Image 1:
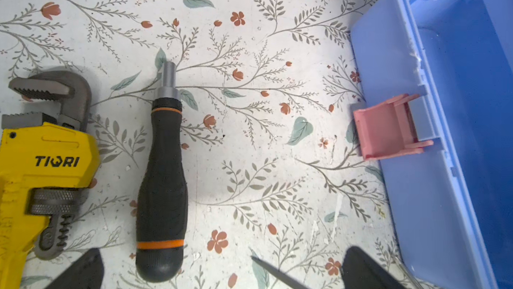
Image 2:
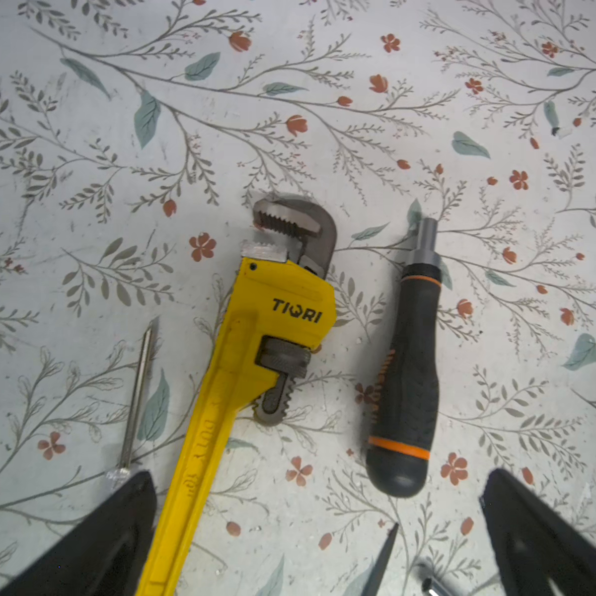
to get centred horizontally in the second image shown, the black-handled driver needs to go left.
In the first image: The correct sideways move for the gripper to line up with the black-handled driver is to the left.
